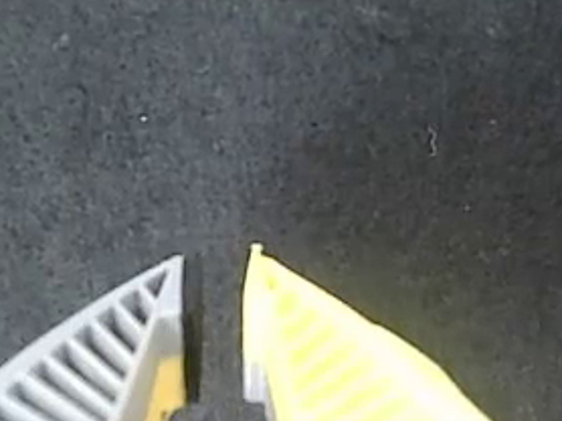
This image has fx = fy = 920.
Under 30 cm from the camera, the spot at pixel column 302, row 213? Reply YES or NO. YES
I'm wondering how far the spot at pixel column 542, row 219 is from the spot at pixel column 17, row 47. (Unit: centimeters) 8.9 cm
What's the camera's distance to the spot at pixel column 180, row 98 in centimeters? 14.8 cm
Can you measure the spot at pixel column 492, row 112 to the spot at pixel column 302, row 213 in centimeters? 3.4 cm
